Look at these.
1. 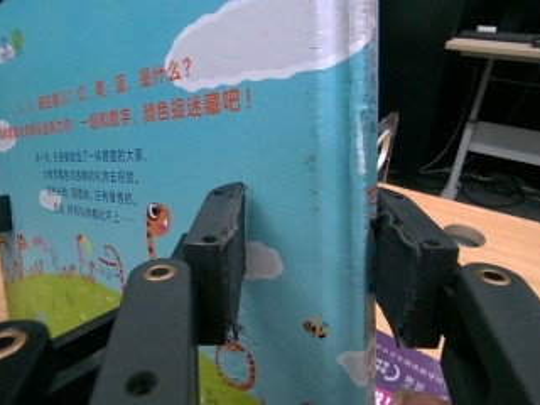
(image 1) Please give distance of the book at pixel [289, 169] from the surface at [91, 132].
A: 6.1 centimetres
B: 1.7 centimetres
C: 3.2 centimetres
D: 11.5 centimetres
D: 11.5 centimetres
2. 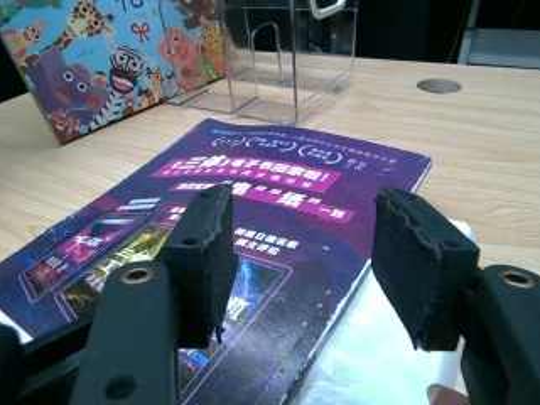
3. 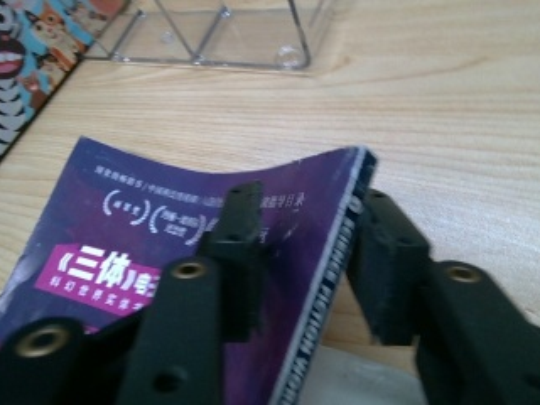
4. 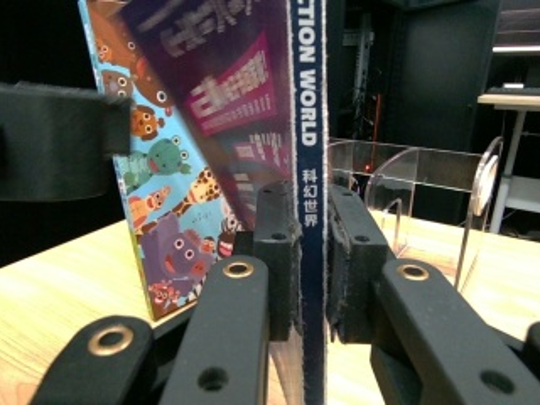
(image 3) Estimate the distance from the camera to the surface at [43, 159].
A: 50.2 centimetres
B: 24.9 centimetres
B: 24.9 centimetres
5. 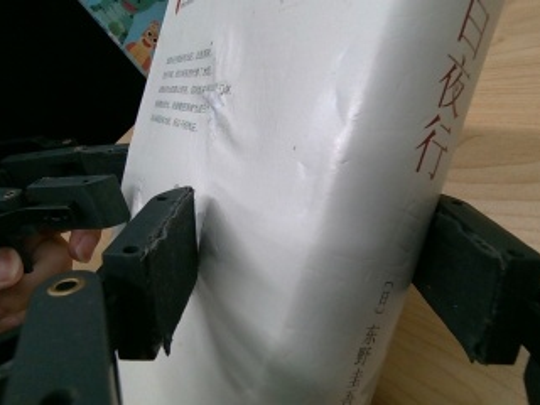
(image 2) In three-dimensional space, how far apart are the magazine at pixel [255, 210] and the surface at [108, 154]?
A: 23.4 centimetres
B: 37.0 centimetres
A: 23.4 centimetres
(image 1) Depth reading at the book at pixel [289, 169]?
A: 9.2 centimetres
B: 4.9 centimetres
A: 9.2 centimetres
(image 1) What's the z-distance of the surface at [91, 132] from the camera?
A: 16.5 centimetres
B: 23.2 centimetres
A: 16.5 centimetres
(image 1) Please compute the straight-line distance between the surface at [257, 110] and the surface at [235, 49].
1.7 centimetres
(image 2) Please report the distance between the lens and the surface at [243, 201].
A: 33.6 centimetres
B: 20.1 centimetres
B: 20.1 centimetres
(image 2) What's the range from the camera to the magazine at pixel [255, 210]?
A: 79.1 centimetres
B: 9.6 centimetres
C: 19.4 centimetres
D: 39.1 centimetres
C: 19.4 centimetres
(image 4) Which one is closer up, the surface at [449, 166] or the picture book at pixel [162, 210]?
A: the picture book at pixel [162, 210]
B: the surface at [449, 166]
A: the picture book at pixel [162, 210]
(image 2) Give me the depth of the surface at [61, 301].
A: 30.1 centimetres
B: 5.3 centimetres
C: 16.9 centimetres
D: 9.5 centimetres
C: 16.9 centimetres
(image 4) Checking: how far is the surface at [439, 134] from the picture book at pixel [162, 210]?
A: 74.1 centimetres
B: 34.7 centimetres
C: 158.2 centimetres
C: 158.2 centimetres
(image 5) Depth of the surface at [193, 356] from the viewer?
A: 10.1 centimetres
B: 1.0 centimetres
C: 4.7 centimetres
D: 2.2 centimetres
A: 10.1 centimetres
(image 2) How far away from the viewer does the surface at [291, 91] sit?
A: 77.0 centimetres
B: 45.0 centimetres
B: 45.0 centimetres
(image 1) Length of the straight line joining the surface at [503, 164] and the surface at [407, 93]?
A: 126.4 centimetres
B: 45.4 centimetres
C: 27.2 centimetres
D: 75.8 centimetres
D: 75.8 centimetres
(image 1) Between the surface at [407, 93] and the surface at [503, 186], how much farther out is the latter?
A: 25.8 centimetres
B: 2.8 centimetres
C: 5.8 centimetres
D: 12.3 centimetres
A: 25.8 centimetres
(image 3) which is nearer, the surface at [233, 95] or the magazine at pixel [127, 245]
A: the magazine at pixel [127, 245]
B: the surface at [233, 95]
A: the magazine at pixel [127, 245]
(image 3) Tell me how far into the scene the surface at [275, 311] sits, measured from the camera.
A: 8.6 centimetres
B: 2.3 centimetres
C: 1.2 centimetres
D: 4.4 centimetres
A: 8.6 centimetres
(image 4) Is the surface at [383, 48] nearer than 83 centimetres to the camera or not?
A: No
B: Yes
A: No
